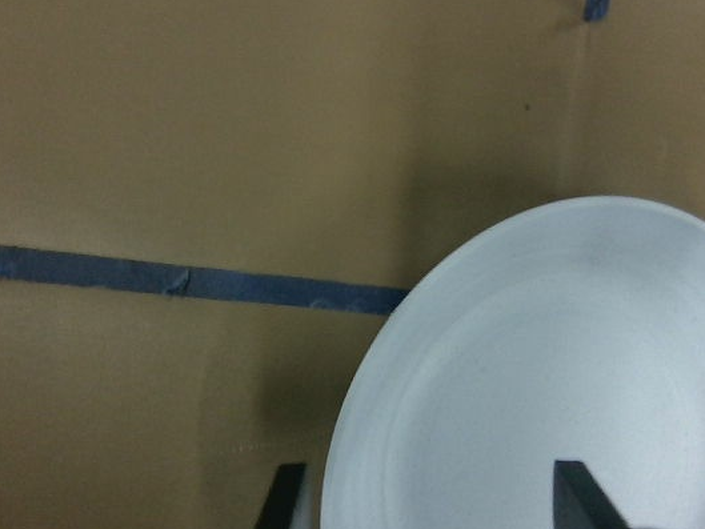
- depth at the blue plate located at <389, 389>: 21 cm
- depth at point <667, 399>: 24 cm
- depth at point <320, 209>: 22 cm
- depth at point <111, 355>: 21 cm
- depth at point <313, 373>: 22 cm
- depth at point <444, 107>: 22 cm
